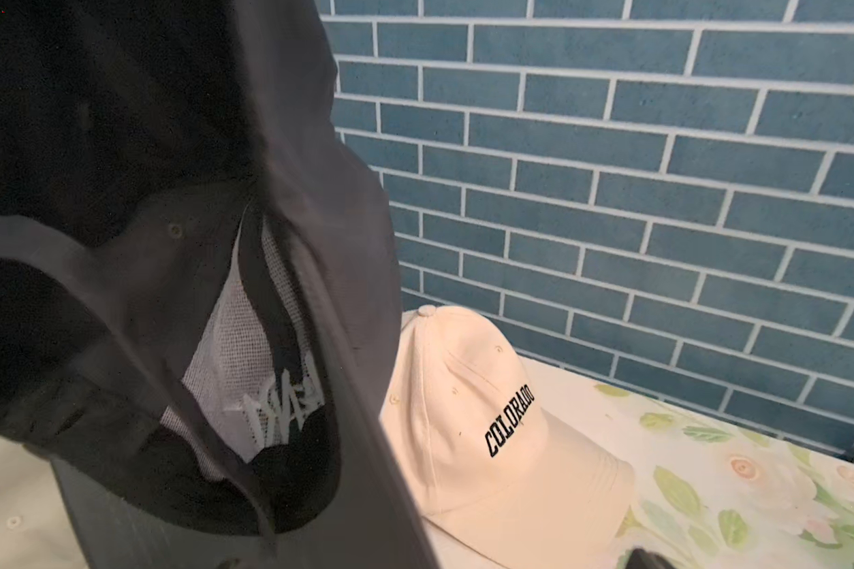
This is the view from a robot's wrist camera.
### How far left or right should I steer the arm to line up with the cap @ [511, 480] in cm? Positive means right.
5.9

